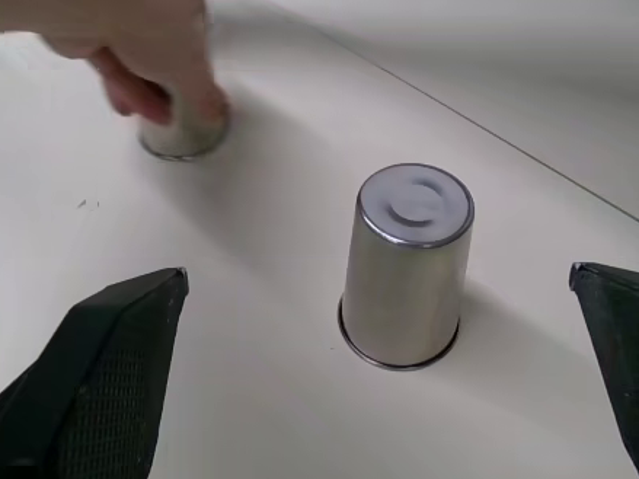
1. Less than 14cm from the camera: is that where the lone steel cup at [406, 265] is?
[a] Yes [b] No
[b]
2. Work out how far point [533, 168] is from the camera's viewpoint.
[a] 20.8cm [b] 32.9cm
[b]
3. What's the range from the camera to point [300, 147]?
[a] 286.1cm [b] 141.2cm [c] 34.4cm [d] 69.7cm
[c]
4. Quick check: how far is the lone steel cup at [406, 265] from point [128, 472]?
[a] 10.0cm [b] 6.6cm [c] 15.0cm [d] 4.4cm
[c]
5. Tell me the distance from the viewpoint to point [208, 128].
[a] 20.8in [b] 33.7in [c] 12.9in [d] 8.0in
[c]
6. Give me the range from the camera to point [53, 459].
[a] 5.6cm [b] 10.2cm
[a]
